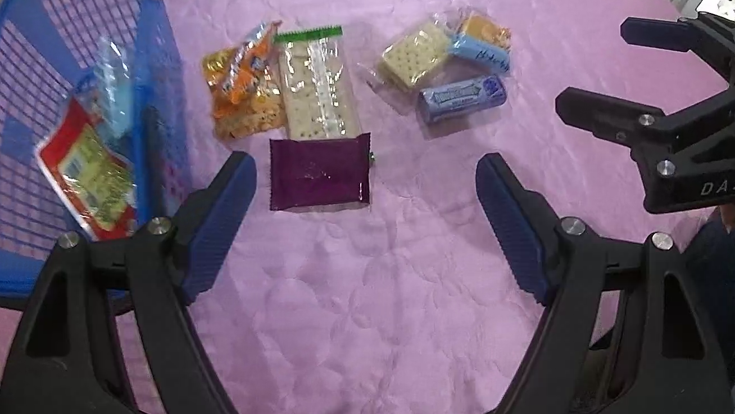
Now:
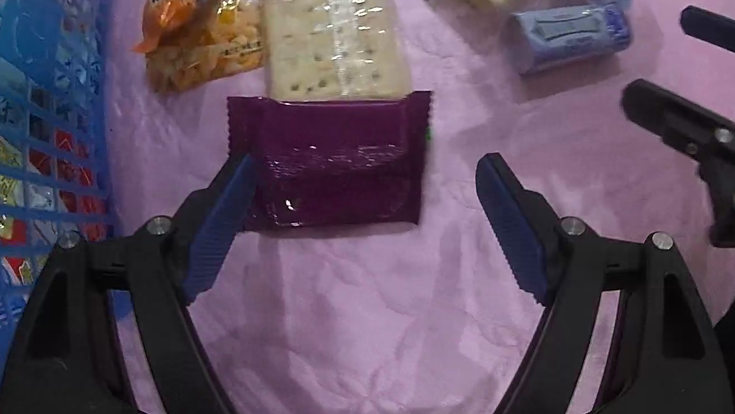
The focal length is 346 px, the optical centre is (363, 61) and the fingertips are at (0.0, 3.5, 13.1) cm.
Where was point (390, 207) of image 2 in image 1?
[353, 193]
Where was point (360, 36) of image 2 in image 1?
[334, 108]
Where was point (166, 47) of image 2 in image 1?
[227, 115]
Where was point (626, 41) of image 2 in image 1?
[502, 97]
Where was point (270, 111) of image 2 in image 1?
[290, 146]
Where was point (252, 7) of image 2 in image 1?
[275, 94]
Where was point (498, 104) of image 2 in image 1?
[413, 141]
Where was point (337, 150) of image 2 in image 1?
[324, 164]
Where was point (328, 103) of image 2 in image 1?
[319, 140]
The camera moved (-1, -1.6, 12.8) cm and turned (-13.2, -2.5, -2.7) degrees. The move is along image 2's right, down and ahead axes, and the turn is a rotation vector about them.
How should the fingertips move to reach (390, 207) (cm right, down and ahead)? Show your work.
Same point in image 1: (353, 193)
Lens distortion: small
Corrected for the turn = (353, 193) rotated by (13.2, 2.5, 2.7) degrees = (364, 107)
Disparity in y = 107 - 207 = -100 px
Pixels from centre = 107 - 61 = 46 px
Depth = (focal length * move down - pixels from centre * move ahead) / disparity = (346 * (-1.6) - 46 * 12.8) / (-100) = (-553.6 - 588.8) / (-100) = -1142.4 / (-100) = 11.4 cm
Right of the camera ≈ 0.9 cm
Down from the camera ≈ 5.1 cm
From the fingertips = (right, down, depth) - fingertips = (0.9, 5.1, 11.4) - (0.0, 3.5, 13.1) = (0.9, 1.6, -1.7) cm
Between the fingers? maybe
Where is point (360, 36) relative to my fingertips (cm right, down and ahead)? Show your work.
Same point in image 1: (334, 108)
Lens distortion: too large to triangulate
Depth ≈ 14.0 cm
Right of the camera = (x - centre x) * depth / focal length = (360 - 363) * 14.0 / 346 = -0.1 cm
Down from the camera = (y - centre y) * depth / focal length = (36 - 61) * 14.0 / 346 = -1.0 cm
From the fingertips = (right, down, depth) - fingertips = (-0.1, -1.0, 14.0) - (0.0, 3.5, 13.1) = (-0.1, -4.5, 0.9) cm
Between the fingers? no
